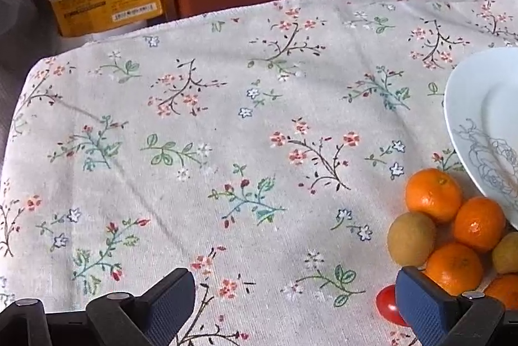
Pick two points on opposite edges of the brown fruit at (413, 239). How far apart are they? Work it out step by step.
Actual size ≈ 2.5 cm
Opposite edges: (387, 239), (435, 239)
Apparent size = 435 − 387 = 48 px
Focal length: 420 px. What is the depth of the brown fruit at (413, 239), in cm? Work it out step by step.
Depth = focal length × actual size / apparent size = 420 × 2.5 / 48 = 21.9 cm
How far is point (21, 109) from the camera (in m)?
0.265
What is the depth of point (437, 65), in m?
0.313
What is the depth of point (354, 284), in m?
0.211
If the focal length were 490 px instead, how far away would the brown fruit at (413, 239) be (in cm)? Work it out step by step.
Depth = focal length × actual size / apparent size = 490 × 2.5 / 48 = 25.5 cm
